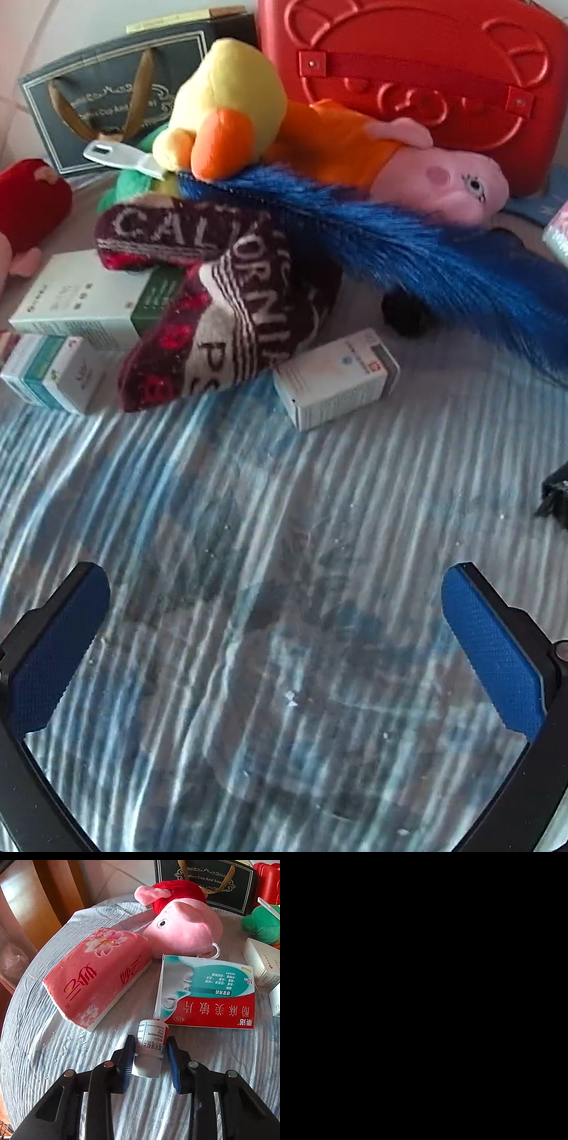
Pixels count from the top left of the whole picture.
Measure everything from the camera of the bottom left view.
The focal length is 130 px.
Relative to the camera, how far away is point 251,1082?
8.3cm

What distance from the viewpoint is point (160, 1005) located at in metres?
0.124

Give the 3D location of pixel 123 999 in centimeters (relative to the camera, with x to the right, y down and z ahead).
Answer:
(-2.0, 0.0, 15.7)

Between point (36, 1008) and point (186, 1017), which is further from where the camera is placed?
point (36, 1008)

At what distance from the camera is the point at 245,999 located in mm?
104

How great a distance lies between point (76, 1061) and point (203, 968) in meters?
0.171

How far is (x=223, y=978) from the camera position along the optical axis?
11.2cm

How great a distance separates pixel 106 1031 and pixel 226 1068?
136mm

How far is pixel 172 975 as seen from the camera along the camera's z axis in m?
0.125

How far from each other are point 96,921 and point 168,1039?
12.93 inches

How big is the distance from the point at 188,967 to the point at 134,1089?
0.130 metres

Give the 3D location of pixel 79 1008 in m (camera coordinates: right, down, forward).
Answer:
(-0.055, 0.007, 0.110)

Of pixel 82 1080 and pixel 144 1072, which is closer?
pixel 82 1080

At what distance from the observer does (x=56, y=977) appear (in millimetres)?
124

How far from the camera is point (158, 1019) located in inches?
4.80

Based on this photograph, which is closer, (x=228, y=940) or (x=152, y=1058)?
(x=152, y=1058)

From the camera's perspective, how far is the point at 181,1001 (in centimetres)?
11.9

